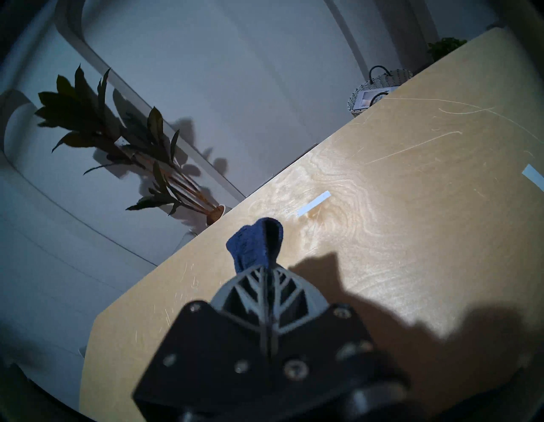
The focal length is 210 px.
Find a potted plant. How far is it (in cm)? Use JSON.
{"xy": [74, 109], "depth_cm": 86.3}
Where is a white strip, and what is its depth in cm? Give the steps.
Position in the image: (325, 194)
Edge pixels: (297, 214), (329, 192)
Apparent span = √((329 - 297)² + (214 - 192)²) = 39 px
Real span ≈ 4.5 cm
Depth = focal length · real span / apparent span = 210 · 4.5 / 39 = 24.2 cm
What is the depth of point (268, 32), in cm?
109.3
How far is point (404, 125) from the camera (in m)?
0.223
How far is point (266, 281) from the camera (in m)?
0.097
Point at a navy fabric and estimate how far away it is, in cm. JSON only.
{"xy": [255, 244], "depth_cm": 12.9}
